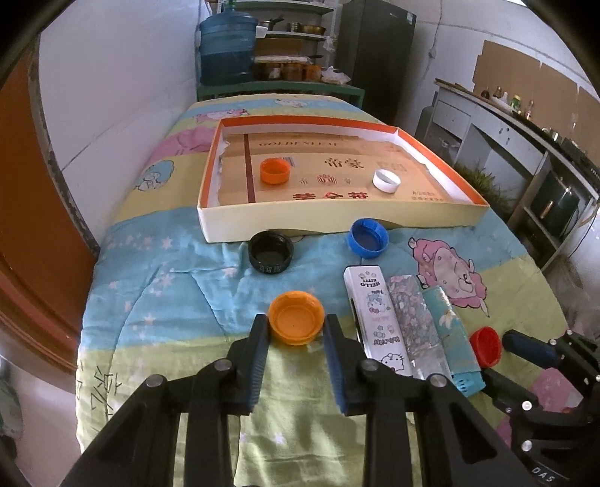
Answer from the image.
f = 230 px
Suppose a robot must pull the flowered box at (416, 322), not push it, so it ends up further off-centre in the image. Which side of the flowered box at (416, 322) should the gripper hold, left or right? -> Right
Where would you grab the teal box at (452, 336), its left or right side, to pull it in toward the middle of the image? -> Left
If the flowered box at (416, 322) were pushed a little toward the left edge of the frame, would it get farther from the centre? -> No
